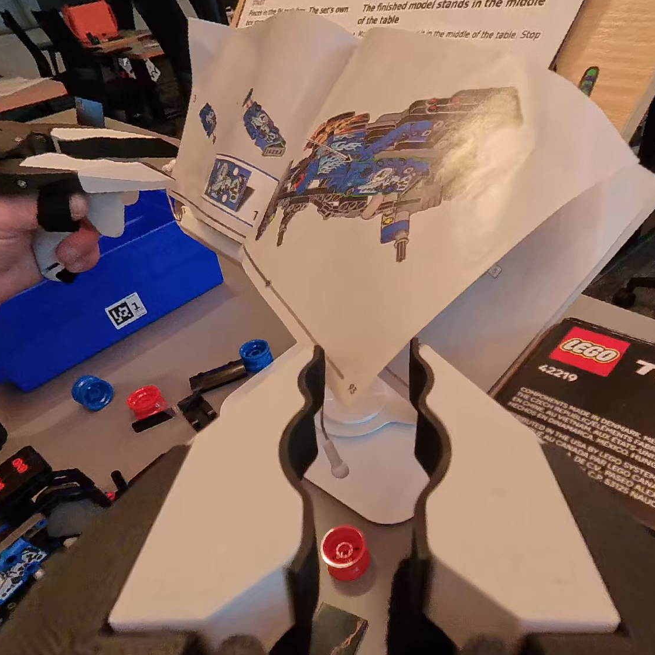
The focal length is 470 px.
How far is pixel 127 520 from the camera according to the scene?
76 millimetres

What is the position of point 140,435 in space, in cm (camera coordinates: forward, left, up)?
(45.1, 17.4, -10.4)

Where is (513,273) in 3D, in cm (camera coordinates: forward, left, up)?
(18.1, -7.3, 2.0)

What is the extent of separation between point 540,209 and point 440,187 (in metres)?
0.038

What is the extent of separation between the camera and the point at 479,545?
67 mm

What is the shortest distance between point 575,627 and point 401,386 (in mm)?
147

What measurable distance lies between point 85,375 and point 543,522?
1.667 feet

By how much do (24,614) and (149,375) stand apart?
19.18 inches

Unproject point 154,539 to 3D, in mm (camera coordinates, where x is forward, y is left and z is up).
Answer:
(72, 27, -33)

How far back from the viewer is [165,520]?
76mm

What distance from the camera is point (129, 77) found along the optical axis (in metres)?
4.569

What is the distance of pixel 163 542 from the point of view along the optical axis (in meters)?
0.071

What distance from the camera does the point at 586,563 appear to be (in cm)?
6.3

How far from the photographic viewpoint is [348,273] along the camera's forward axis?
18.7cm

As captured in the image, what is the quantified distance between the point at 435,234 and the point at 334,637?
24.4 centimetres

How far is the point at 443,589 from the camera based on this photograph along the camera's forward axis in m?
0.065

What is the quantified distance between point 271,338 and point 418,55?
0.360 m

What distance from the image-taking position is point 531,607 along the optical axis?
0.188 ft
